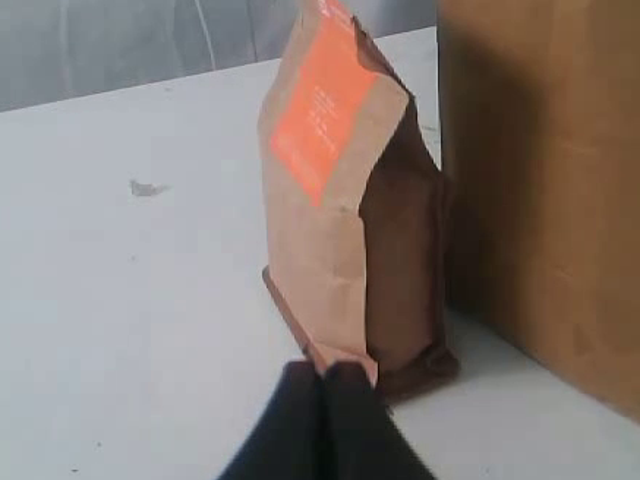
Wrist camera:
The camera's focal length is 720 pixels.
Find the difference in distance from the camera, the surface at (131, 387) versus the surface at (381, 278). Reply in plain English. The offset in depth of the surface at (131, 387) relative to the surface at (381, 278) is 69 mm.
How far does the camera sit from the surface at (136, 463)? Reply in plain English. The distance between the lens and the surface at (136, 463) is 327 mm.
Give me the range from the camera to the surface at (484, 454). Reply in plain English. The surface at (484, 454) lies at roughly 312 mm from the camera.
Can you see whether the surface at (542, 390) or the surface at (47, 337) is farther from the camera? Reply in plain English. Comparing the surface at (47, 337) and the surface at (542, 390), the more distant object is the surface at (47, 337).
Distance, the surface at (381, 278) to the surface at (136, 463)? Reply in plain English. The distance from the surface at (381, 278) to the surface at (136, 463) is 139 mm.
